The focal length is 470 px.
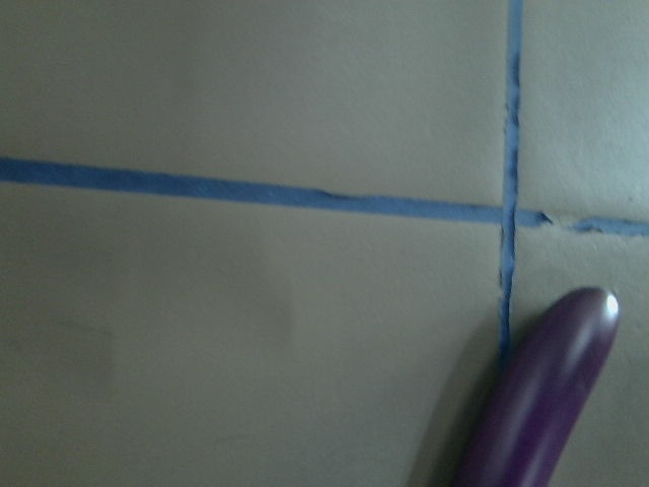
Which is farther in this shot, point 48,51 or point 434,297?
point 434,297

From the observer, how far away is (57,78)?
0.197 metres

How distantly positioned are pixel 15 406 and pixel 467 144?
242 millimetres

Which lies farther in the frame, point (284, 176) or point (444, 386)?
point (444, 386)

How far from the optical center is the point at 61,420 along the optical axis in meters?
0.193

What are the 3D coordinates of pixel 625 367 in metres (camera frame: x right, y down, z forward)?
(0.179, 0.073, 0.280)

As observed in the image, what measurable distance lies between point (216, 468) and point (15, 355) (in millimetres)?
96

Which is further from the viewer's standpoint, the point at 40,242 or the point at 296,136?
the point at 296,136

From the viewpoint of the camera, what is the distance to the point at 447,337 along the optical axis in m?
0.244

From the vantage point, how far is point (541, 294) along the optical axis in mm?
264

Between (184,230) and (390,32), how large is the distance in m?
0.144

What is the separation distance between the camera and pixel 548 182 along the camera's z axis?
0.268 m

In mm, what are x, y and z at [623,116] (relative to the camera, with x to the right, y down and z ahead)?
(182, -79, 286)

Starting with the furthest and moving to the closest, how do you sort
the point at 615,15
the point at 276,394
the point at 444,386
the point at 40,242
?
the point at 615,15
the point at 444,386
the point at 276,394
the point at 40,242

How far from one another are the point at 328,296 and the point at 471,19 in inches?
6.66

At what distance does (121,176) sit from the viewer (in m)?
0.202

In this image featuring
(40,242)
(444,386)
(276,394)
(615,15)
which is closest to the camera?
(40,242)

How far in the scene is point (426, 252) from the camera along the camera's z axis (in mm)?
243

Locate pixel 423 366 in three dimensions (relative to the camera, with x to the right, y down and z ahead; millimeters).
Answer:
(50, 61, 239)

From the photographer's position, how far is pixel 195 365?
208 mm

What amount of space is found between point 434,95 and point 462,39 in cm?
3.7

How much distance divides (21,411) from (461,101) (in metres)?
0.251

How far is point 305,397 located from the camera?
22.1cm
